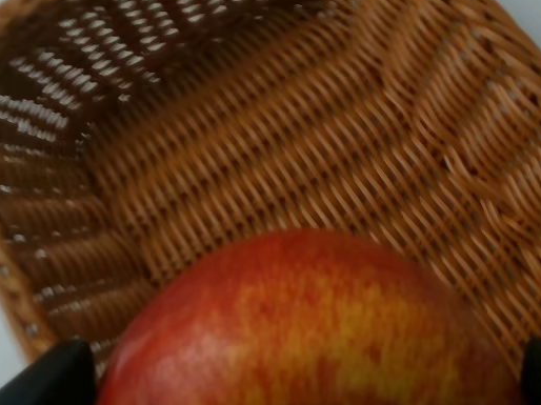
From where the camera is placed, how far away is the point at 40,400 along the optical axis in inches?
3.85

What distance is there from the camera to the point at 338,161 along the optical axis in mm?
275

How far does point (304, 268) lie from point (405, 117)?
187 mm

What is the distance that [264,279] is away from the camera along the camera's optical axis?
0.101m

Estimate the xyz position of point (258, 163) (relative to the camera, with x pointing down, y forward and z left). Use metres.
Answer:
(-0.017, 0.278, 0.005)

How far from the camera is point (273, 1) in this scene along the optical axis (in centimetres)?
29.2

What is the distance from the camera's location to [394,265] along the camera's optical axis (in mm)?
107

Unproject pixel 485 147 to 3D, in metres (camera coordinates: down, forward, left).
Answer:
(-0.021, 0.248, -0.084)

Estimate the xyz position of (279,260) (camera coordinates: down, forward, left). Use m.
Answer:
(0.010, 0.105, -0.001)

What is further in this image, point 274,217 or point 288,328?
point 274,217

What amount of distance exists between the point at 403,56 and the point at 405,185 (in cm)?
5.4

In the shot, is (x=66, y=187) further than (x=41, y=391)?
Yes

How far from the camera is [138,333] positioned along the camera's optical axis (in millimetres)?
107

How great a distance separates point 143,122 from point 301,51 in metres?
0.078

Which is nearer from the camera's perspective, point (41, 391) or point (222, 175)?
point (41, 391)

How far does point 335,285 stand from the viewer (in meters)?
0.099

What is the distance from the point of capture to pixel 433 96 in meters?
0.260

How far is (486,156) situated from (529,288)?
0.182 feet

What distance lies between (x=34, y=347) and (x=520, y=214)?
0.593 ft

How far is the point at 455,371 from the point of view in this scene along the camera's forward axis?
95 millimetres
